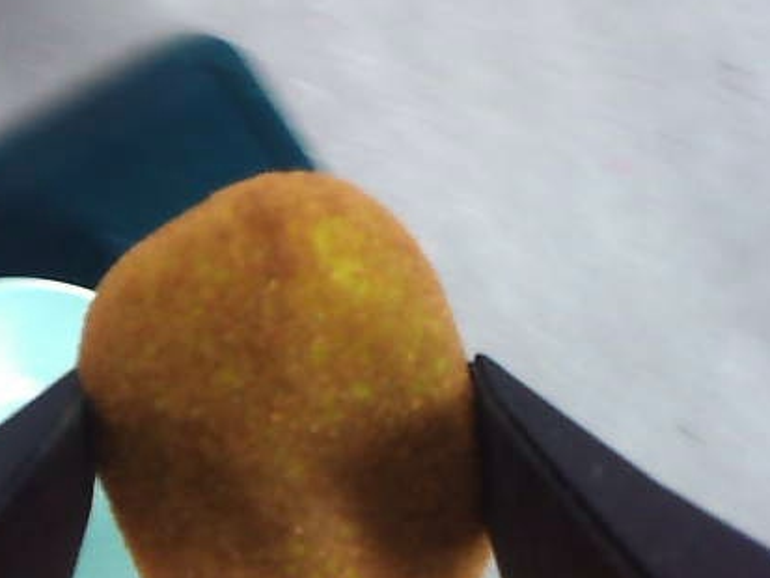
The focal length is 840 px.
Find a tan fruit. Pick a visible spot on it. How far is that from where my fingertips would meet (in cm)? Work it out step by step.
Where the fingertips would meet: at (294, 383), depth: about 12.3 cm
Tan fruit: at (276, 373), depth: about 10.1 cm
Ahead = object depth - fingertip depth = 10.1 - 12.3 = -2.2 cm
Right of the fingertips: about -0.2 cm
Down from the fingertips: about -0.7 cm
Straight-line distance = sqrt(ahead^2 + right^2 + down^2) = sqrt((-2.2)^2 + (-0.2)^2 + (-0.7)^2) = 2.3 cm
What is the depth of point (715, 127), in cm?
45.9
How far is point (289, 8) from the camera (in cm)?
40.1
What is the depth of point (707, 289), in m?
0.44
